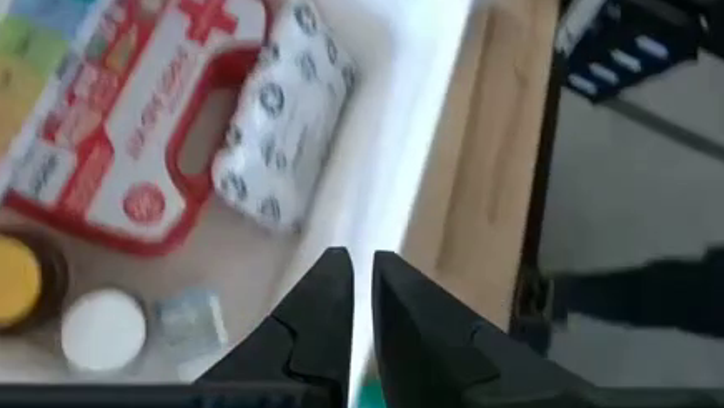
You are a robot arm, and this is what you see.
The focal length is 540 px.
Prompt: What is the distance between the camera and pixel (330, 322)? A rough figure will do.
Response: 3 inches

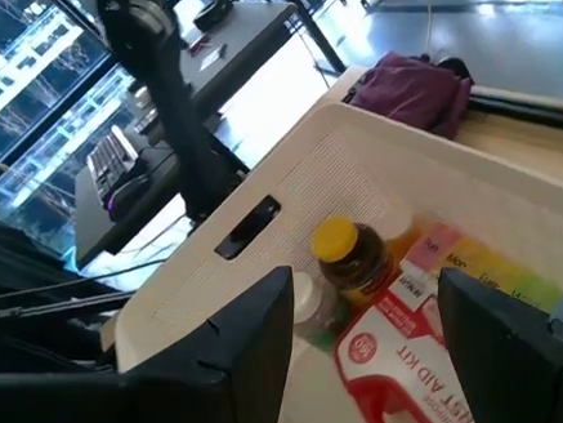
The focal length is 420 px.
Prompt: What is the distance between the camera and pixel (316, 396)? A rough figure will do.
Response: 18 inches

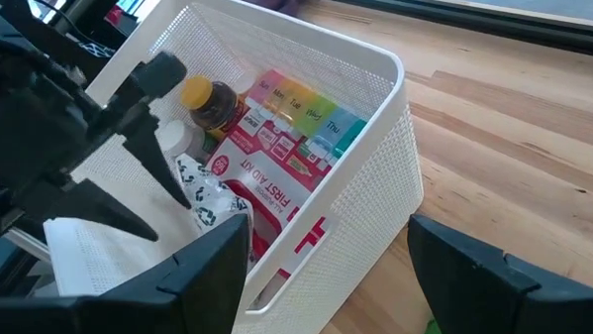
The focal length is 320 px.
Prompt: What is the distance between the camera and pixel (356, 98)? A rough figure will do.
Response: 12 inches

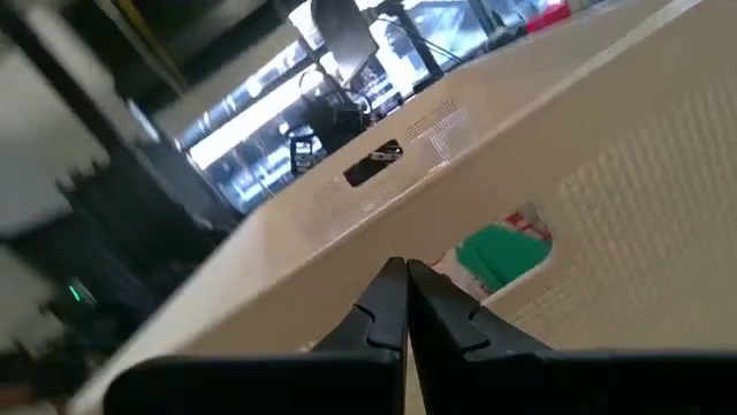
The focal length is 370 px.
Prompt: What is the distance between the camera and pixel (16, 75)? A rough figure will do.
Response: 108 inches

